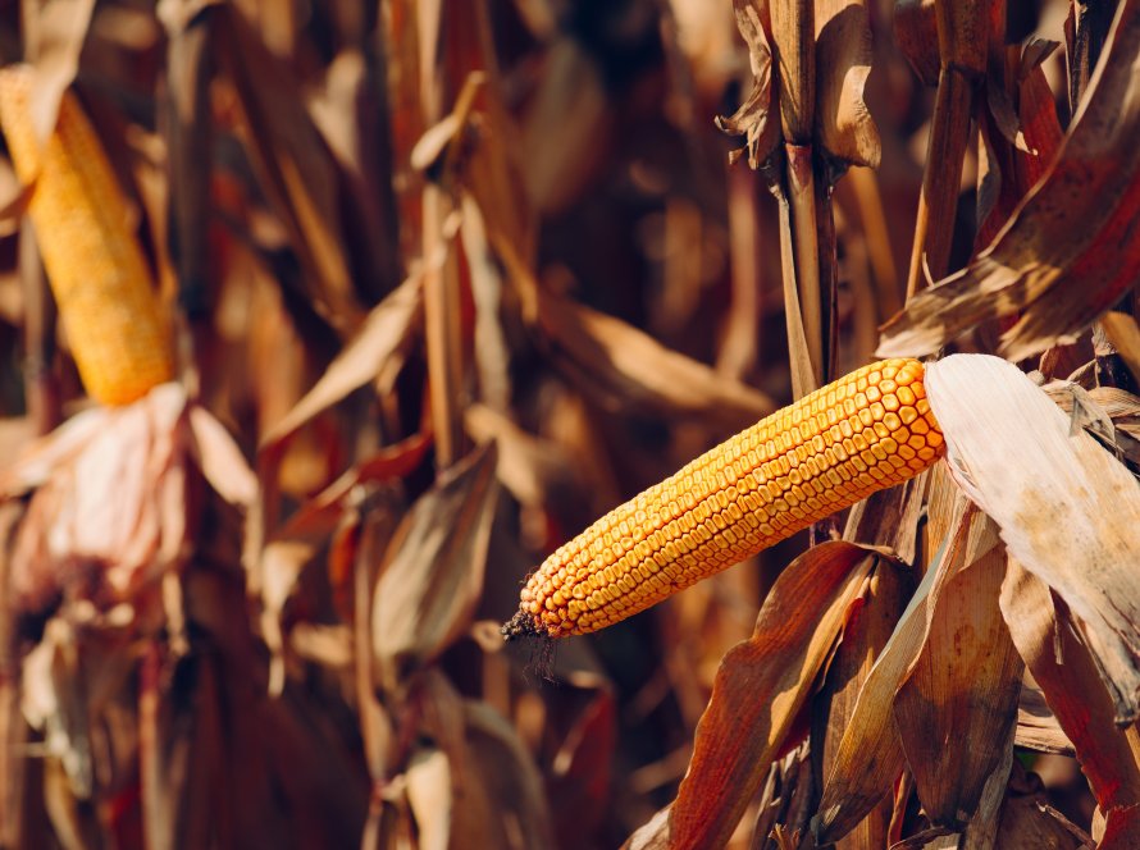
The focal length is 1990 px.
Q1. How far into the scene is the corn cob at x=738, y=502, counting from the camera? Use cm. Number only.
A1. 79

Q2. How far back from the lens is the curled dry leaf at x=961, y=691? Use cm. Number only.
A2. 81

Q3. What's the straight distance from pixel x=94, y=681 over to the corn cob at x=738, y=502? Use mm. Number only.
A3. 474

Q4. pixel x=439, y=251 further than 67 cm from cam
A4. Yes.

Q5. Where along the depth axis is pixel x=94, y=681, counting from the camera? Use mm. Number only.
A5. 1111

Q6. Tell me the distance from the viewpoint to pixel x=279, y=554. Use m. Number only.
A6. 1.09

